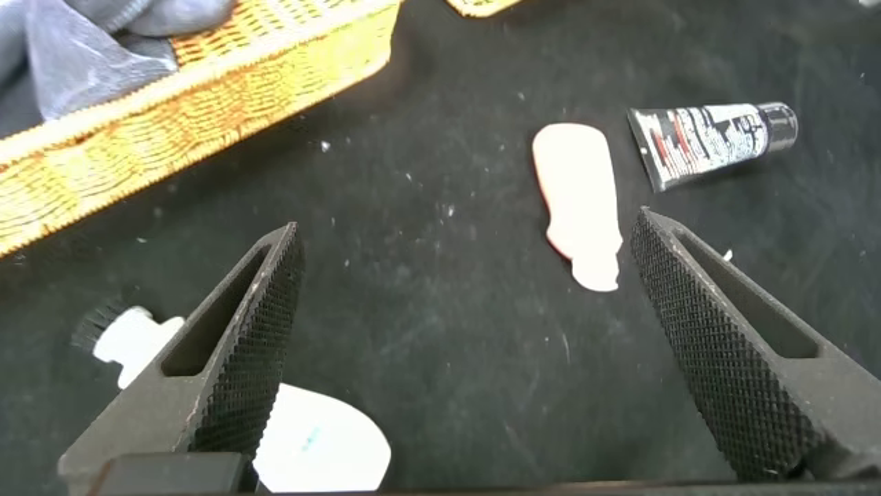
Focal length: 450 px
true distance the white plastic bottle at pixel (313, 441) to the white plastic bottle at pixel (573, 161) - 232 mm
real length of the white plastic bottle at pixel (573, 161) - 117 mm
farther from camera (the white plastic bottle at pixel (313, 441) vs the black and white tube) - the black and white tube
